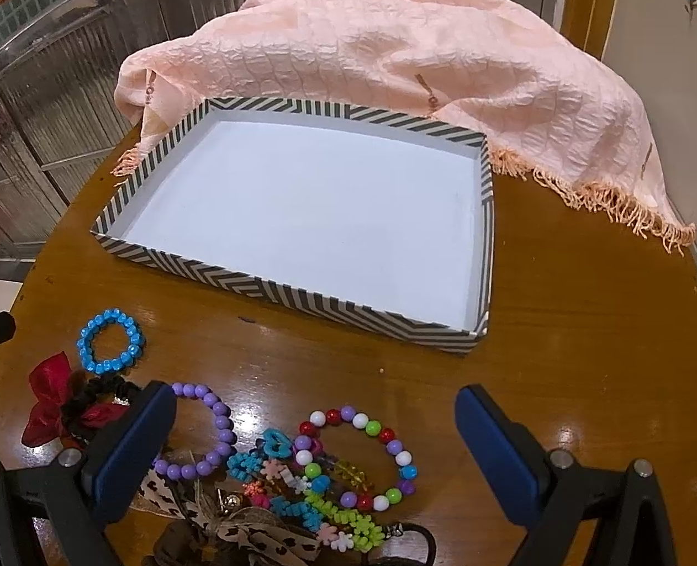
- 3D dist the black scrunchie at (52,402) to the leopard bow at (251,546): 0.185 meters.
- the leopard bow at (251,546)/the point at (141,68) closer to camera: The leopard bow at (251,546).
- the black scrunchie at (52,402) depth from viewpoint: 0.169 meters.
- the point at (426,360) range from camera: 0.220 meters.
- the point at (270,155) depth estimate: 0.331 meters.
- measured depth of the pink fringed scarf at (384,60): 0.349 meters.
- estimated depth of the point at (236,438): 0.188 meters.
